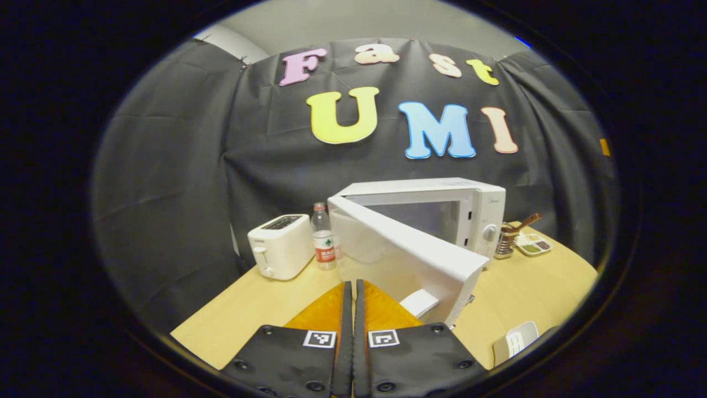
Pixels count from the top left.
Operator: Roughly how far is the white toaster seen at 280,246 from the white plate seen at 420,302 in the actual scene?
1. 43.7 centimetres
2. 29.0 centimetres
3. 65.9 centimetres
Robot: 1
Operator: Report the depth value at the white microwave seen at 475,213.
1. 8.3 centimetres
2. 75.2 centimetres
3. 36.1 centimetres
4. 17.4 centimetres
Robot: 3
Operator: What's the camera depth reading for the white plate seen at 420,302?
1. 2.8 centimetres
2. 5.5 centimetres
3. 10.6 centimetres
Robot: 3
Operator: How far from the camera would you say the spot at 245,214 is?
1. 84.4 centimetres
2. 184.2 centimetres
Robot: 1
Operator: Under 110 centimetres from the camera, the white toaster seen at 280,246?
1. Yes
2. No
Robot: 1
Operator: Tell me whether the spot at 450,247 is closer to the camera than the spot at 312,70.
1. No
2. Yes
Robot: 2
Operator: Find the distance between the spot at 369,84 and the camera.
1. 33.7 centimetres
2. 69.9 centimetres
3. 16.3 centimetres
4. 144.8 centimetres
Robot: 2
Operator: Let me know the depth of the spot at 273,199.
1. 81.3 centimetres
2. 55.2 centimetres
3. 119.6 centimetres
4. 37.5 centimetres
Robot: 1
